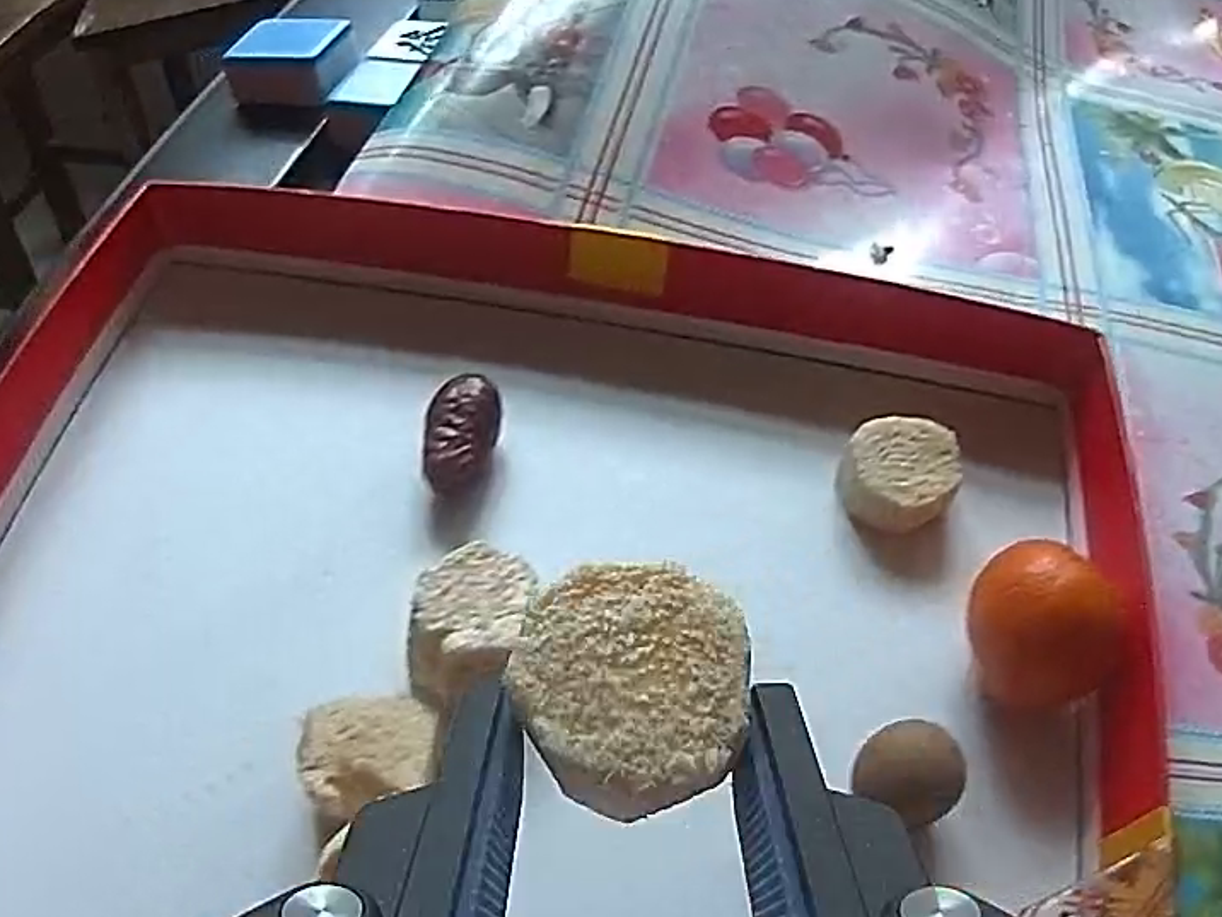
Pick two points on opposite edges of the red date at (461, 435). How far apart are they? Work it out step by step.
Real size ≈ 2.9 cm
Opposite edges: (455, 500), (467, 372)
Size in pixels = √((467 − 455)² + (500 − 372)²) = 129 px
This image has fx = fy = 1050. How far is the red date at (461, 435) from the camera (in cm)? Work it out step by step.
Distance from the camera = focal length × real size / size in pixels = 1050 × 2.9 / 129 = 23.6 cm
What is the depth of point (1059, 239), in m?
0.316
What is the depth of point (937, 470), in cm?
23.1
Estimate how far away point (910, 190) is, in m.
0.330
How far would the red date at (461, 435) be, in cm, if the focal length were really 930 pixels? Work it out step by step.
Distance from the camera = focal length × real size / size in pixels = 930 × 2.9 / 129 = 20.9 cm
